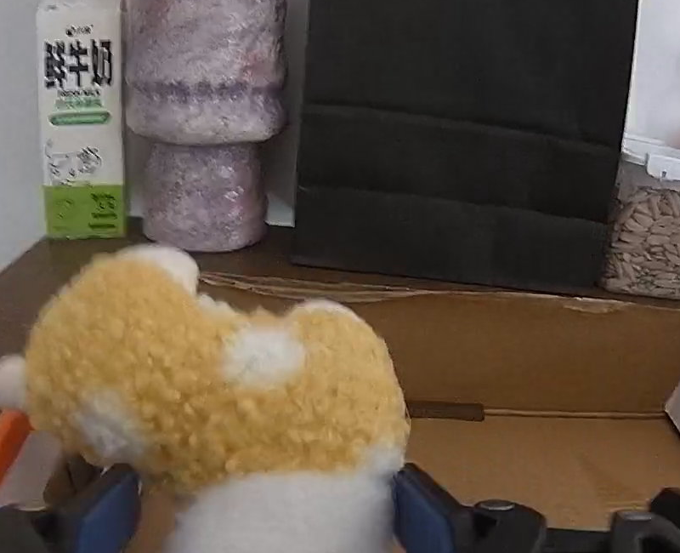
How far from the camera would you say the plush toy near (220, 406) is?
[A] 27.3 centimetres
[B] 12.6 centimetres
B
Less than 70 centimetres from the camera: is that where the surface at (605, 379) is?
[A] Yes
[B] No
A
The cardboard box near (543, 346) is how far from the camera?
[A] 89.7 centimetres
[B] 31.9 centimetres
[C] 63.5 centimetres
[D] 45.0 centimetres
B
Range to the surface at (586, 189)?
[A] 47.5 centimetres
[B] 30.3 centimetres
A
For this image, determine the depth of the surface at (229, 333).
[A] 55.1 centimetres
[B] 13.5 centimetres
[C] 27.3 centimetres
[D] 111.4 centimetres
B
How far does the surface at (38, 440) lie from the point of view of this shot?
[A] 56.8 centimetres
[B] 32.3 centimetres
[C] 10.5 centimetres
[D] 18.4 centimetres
D
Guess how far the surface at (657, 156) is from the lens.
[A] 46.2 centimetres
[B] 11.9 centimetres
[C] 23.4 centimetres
A
